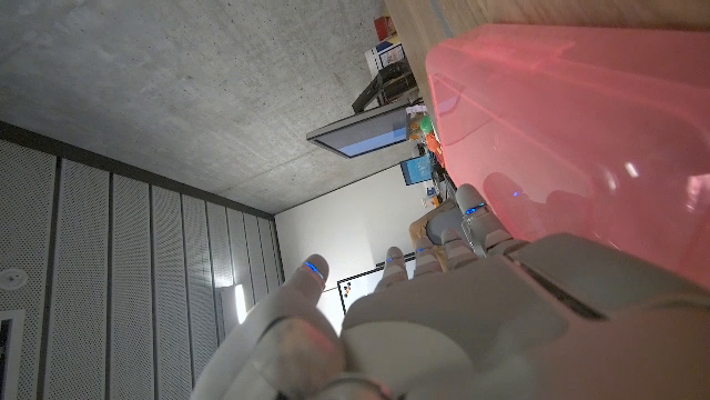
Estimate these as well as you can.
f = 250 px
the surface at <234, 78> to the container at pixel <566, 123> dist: 134.4 cm
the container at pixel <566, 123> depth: 8.3 cm
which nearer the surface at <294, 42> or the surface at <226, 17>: The surface at <226, 17>
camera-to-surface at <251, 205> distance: 240.4 cm
